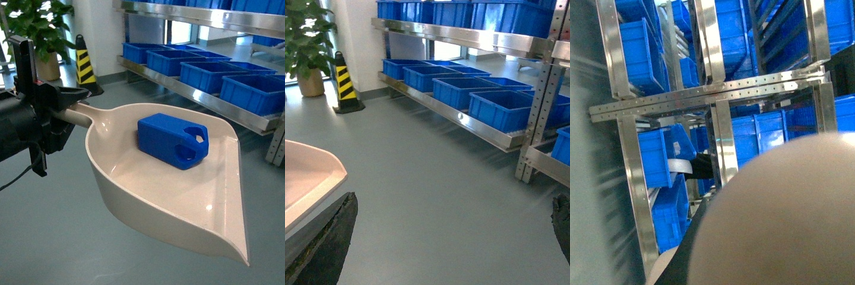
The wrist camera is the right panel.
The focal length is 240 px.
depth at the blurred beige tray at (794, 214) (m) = 0.06
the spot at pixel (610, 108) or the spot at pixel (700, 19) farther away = spot at pixel (610, 108)
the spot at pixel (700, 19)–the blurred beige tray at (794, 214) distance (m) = 1.43
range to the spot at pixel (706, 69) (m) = 1.32
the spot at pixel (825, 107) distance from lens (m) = 1.25
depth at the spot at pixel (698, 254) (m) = 0.07
